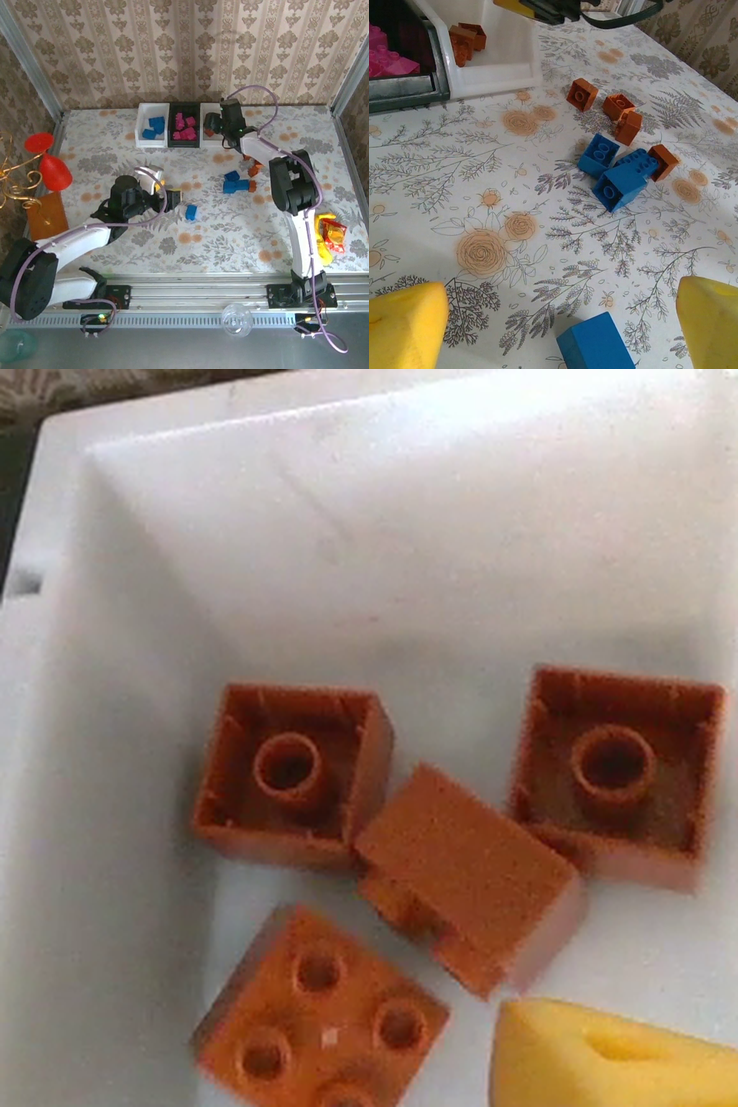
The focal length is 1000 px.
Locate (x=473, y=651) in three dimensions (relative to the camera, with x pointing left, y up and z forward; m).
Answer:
(-0.021, 0.018, 0.212)

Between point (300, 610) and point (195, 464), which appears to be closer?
point (195, 464)

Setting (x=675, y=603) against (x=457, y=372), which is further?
(x=675, y=603)

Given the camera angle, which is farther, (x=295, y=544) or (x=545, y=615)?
(x=545, y=615)

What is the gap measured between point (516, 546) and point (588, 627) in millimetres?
32

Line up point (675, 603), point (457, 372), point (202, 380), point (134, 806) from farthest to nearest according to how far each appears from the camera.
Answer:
point (202, 380) → point (675, 603) → point (134, 806) → point (457, 372)

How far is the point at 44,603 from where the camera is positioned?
0.504 ft

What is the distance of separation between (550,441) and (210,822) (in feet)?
0.302

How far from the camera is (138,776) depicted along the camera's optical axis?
17.6cm

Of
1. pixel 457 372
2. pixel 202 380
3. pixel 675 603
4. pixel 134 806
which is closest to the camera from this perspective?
pixel 457 372

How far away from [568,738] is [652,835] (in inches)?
0.86

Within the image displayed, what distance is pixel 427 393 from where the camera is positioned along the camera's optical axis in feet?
0.498

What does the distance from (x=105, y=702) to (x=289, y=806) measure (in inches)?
1.68

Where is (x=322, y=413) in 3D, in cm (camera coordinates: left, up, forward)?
(0.7, 5.1, 15.6)

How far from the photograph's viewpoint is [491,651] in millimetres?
211

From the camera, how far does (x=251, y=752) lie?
0.655 ft

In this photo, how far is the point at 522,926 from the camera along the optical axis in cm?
16.1

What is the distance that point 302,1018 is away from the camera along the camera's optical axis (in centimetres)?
17.3

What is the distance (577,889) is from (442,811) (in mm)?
25

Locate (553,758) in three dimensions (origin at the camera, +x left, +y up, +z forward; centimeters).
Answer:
(-3.2, -0.3, 18.2)

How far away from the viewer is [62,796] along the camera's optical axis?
0.492 feet

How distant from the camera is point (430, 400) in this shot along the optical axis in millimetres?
153

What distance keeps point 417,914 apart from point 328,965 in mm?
18
